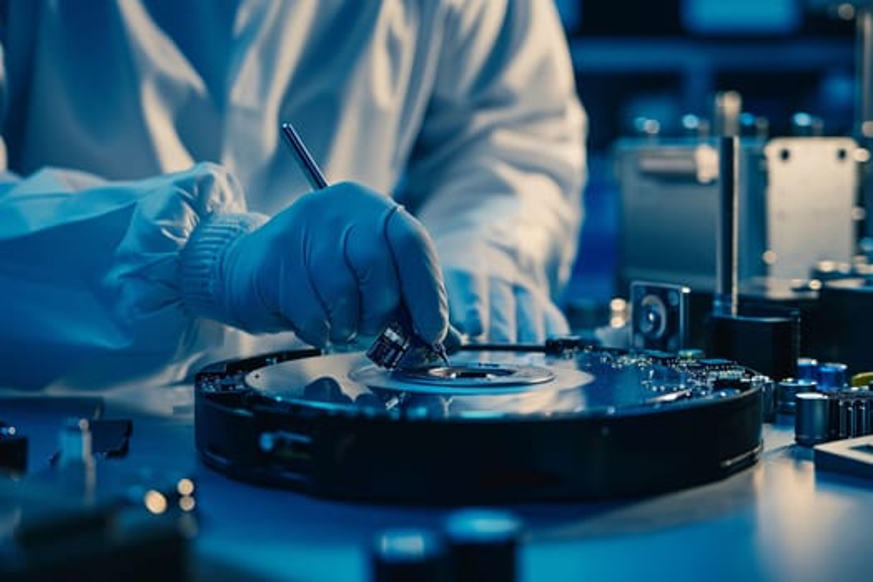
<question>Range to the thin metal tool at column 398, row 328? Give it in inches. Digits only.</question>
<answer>36.1</answer>
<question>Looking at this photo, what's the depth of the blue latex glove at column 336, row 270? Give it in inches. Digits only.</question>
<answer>37.3</answer>
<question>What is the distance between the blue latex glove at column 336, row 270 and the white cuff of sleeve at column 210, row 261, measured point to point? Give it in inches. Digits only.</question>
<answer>3.7</answer>
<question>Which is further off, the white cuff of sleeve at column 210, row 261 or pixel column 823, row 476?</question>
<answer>white cuff of sleeve at column 210, row 261</answer>
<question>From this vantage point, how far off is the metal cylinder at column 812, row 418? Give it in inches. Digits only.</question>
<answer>35.3</answer>
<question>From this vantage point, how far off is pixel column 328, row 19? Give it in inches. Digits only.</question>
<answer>50.9</answer>
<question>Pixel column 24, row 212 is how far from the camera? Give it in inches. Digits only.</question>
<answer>42.3</answer>
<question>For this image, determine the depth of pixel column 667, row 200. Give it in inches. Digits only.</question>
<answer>53.0</answer>
